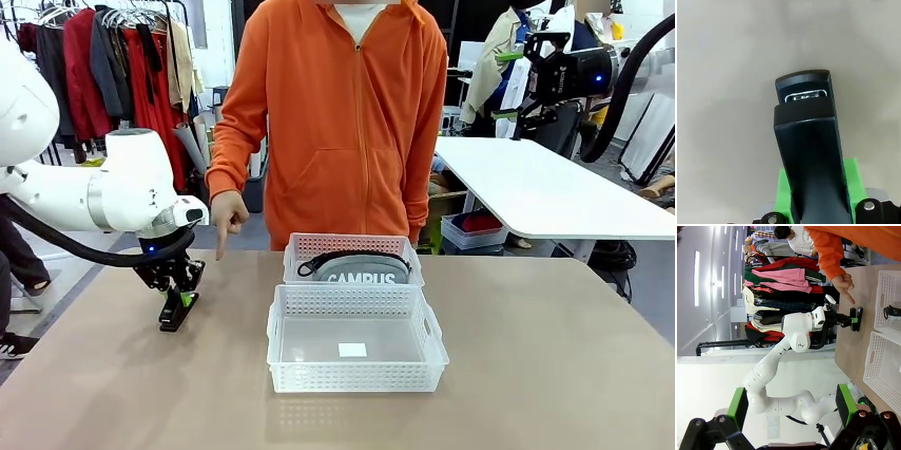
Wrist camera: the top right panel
> Kindly provide the distance between the stapler located at (810, 157) and the point at (894, 213).
about 1.7 inches
> Kindly provide the distance between the point at (755, 203) and the point at (702, 133).
about 2.5 inches
> Kindly provide the distance between the point at (894, 155) and the point at (694, 165).
about 5.5 inches
